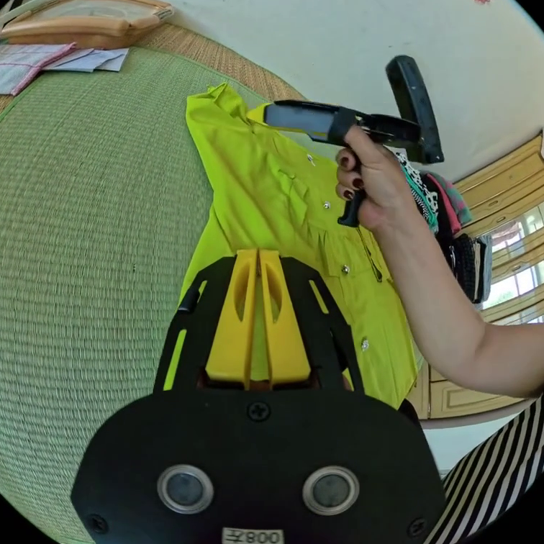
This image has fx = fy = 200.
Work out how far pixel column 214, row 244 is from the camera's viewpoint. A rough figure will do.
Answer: Its depth is about 7 inches.
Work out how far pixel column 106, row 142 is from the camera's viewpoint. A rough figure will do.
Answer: Its depth is about 5 inches.
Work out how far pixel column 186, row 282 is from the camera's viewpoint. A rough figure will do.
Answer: Its depth is about 6 inches.
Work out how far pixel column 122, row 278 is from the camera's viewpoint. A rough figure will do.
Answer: Its depth is about 5 inches.
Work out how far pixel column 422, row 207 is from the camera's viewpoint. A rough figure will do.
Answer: Its depth is about 25 inches.
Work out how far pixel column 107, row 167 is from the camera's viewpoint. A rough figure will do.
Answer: Its depth is about 5 inches.
